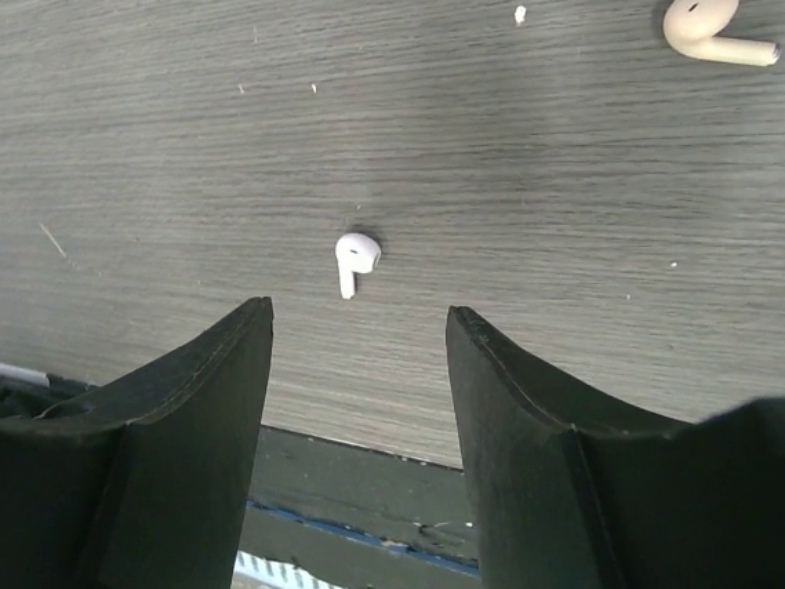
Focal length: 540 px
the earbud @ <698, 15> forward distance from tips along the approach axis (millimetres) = 61
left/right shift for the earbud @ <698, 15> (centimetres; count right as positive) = 9.2
